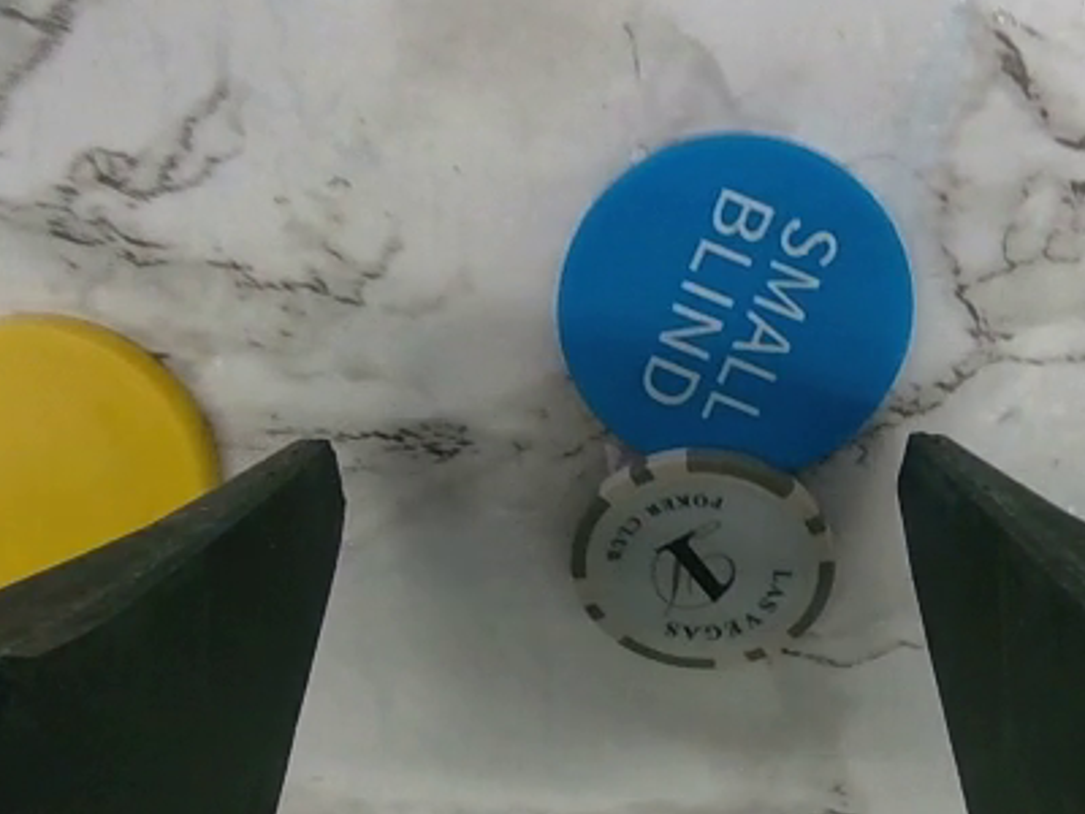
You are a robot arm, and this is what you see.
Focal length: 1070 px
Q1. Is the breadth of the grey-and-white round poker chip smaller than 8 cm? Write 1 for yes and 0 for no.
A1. 1

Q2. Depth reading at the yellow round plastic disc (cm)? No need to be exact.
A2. 16

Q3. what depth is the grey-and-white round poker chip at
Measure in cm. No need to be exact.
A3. 16

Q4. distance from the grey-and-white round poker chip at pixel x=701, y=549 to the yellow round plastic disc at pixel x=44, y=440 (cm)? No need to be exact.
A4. 10

